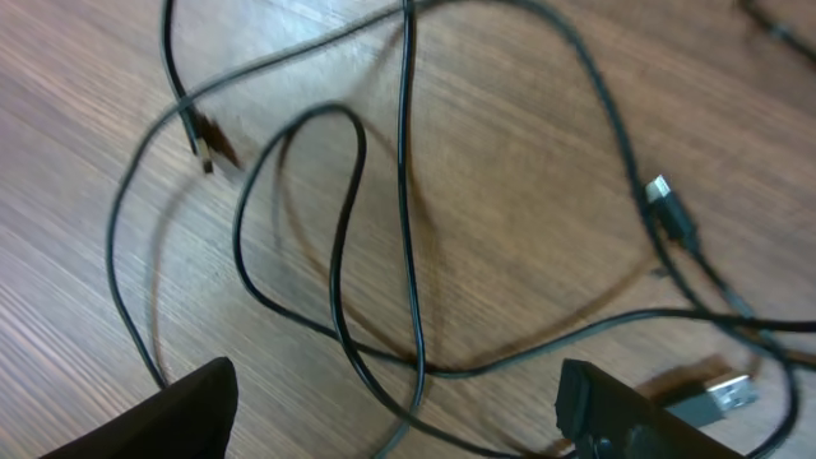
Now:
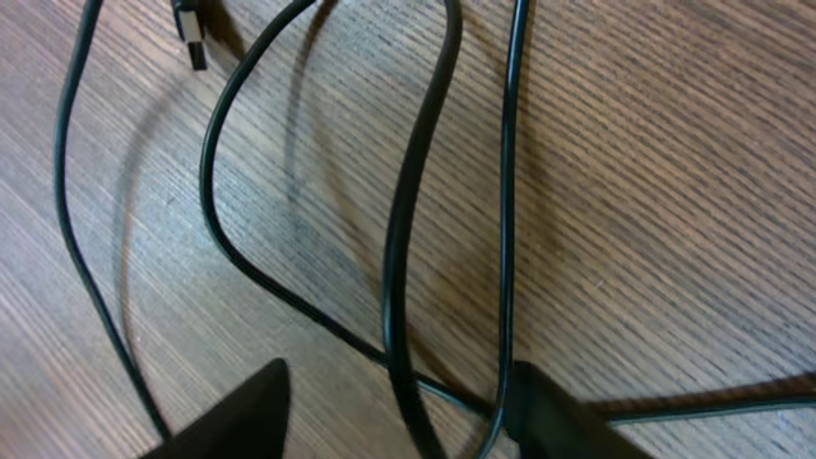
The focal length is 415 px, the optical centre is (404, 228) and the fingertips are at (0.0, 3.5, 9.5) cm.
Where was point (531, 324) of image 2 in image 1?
[434, 313]
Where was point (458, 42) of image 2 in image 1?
[365, 147]
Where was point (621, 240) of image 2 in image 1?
[476, 255]
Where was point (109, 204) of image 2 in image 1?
[140, 267]
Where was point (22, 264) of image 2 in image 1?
[67, 321]
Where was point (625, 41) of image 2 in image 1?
[461, 143]
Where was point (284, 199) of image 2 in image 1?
[271, 251]
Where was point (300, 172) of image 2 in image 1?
[280, 233]
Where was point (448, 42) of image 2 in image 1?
[361, 149]
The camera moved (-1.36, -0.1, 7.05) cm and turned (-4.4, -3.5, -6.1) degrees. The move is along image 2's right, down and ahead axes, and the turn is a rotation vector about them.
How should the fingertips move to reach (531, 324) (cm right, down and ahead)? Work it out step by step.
Match in image 1: (434, 313)
Lens distortion: small
With the camera's turn undone = (434, 313) rotated by (4.4, 3.5, 6.1) degrees = (452, 285)
Parallax in x = 452 - 531 = -79 px
Pixels from centre = 452 - 404 = 48 px
Depth = (focal length * move right - pixels from centre * move ahead) / parallax = (415 * (-1.36) - 48 * 7.05) / (-79) = (-564.4 - 338.4) / (-79) = -902.8 / (-79) = 11.4 cm
Right of the camera = (x - centre x) * depth / focal length = (531 - 404) * 11.4 / 415 = 3.5 cm
Down from the camera = (y - centre y) * depth / focal length = (324 - 228) * 11.4 / 415 = 2.6 cm
Offset = (right, down, depth) - fingertips = (3.5, 2.6, 11.4) - (0.0, 3.5, 9.5) = (3.5, -0.9, 1.9) cm
Between the fingers? no
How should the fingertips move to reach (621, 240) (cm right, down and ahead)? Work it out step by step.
Match in image 1: (476, 255)
Lens distortion: small
With the camera's turn undone = (476, 255) rotated by (4.4, 3.5, 6.1) degrees = (501, 232)
Parallax in x = 501 - 621 = -120 px
Pixels from centre = 501 - 404 = 97 px
Depth = (focal length * move right - pixels from centre * move ahead) / parallax = (415 * (-1.36) - 97 * 7.05) / (-120) = (-564.4 - 683.85) / (-120) = -1248.25 / (-120) = 10.4 cm
Right of the camera = (x - centre x) * depth / focal length = (621 - 404) * 10.4 / 415 = 5.4 cm
Down from the camera = (y - centre y) * depth / focal length = (240 - 228) * 10.4 / 415 = 0.3 cm
Offset = (right, down, depth) - fingertips = (5.4, 0.3, 10.4) - (0.0, 3.5, 9.5) = (5.4, -3.2, 0.9) cm
Between the fingers? no
